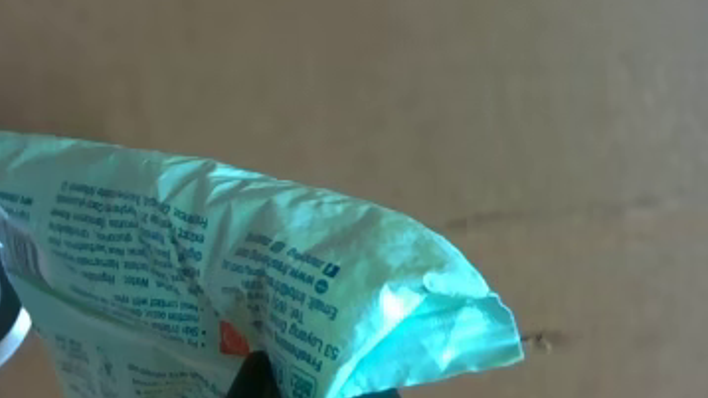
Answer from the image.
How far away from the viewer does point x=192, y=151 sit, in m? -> Estimated at 0.235 m.
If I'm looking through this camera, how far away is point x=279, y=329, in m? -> Maybe 0.084 m.
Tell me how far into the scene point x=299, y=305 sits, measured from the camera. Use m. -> 0.084 m or so.
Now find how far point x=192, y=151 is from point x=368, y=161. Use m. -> Straight line: 0.066 m.
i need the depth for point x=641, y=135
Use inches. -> Estimated at 7.9 in.
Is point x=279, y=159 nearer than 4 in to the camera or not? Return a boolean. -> false
